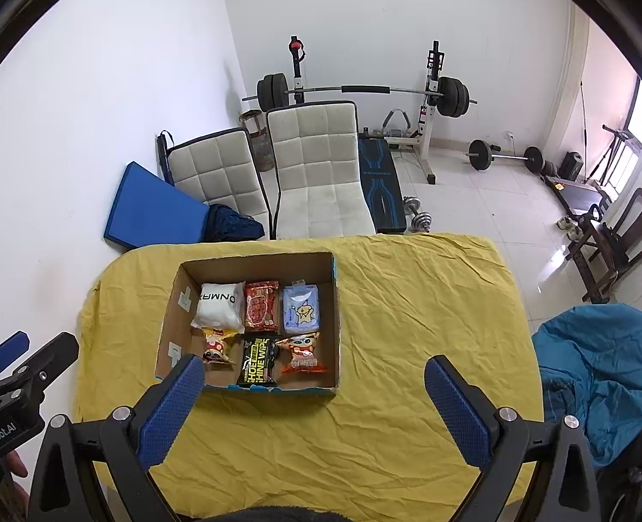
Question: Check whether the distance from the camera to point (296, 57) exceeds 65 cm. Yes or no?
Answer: yes

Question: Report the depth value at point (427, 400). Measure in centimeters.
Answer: Around 43.9 cm.

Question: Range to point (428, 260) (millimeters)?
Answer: About 630 mm.

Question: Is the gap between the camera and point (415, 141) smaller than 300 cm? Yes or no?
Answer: yes

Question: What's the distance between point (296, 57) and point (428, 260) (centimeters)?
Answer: Somewhere around 179.5 cm.

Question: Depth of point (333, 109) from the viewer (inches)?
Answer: Maybe 41.3 in.

